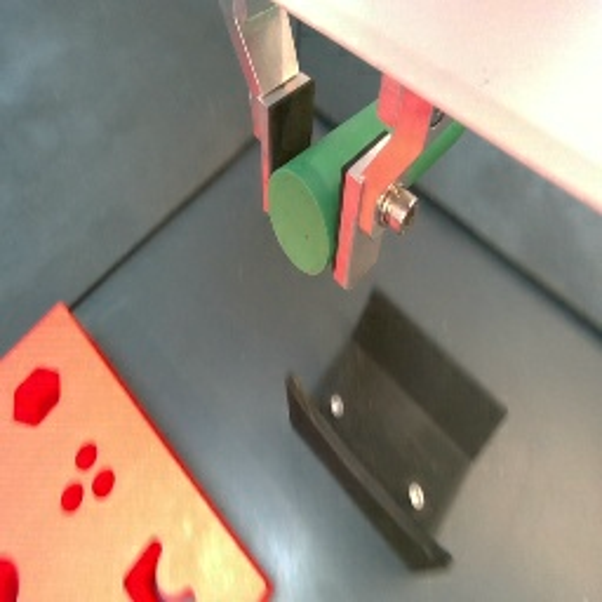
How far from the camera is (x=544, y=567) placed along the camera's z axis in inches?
10.04

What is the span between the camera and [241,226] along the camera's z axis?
15.04 inches

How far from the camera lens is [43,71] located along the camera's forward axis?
1.041ft

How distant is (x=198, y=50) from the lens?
38.1 centimetres

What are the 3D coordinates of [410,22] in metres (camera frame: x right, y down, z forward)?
(0.023, -0.041, 0.071)

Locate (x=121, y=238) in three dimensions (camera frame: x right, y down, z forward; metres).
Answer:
(-0.170, -0.048, 0.361)

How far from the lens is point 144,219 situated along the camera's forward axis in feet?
1.215

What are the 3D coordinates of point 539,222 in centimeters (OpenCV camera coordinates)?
(22.3, -5.5, 33.0)

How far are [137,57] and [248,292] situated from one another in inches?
7.95

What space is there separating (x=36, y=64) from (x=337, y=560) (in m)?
0.391

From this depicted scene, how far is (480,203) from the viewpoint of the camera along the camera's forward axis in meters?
0.353

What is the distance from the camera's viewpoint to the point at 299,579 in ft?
0.847

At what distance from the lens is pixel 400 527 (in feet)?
0.711

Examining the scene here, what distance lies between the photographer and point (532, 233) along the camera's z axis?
13.15 inches

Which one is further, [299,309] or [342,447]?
[299,309]

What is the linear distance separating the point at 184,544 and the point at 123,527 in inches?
1.59

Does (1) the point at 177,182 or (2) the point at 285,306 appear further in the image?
(1) the point at 177,182

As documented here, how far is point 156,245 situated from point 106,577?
23.3cm

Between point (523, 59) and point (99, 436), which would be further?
point (99, 436)

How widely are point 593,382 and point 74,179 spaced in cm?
47.4

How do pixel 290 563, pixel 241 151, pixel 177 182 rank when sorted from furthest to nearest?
pixel 241 151
pixel 177 182
pixel 290 563

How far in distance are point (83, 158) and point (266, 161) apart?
10.73 inches

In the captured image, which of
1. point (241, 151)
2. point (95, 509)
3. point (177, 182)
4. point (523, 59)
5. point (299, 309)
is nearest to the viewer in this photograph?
point (523, 59)
